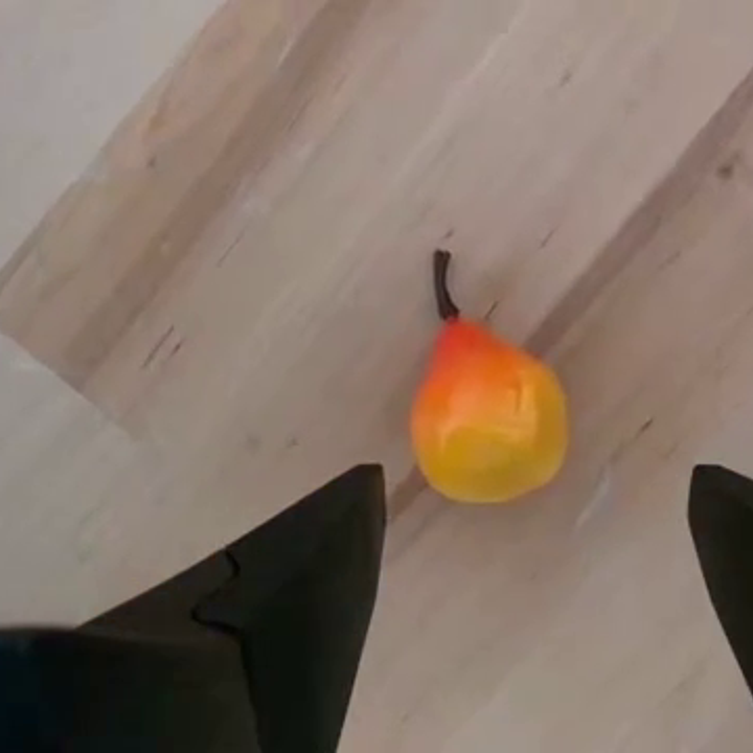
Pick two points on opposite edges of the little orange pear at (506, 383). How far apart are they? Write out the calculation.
Physical span ~ 2.7 cm
Opposite edges: (423, 371), (563, 392)
Span in pixels = sqrt((563 - 423)**2 + (392 - 371)**2) = 142 px
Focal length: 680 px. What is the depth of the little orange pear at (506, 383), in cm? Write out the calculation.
Distance = focal length * physical span / span in pixels = 680 * 2.7 / 142 = 12.9 cm
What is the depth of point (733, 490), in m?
0.093
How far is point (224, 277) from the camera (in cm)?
14.3
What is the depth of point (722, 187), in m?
0.147
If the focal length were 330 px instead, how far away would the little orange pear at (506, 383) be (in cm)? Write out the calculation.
Distance = focal length * physical span / span in pixels = 330 * 2.7 / 142 = 6.3 cm
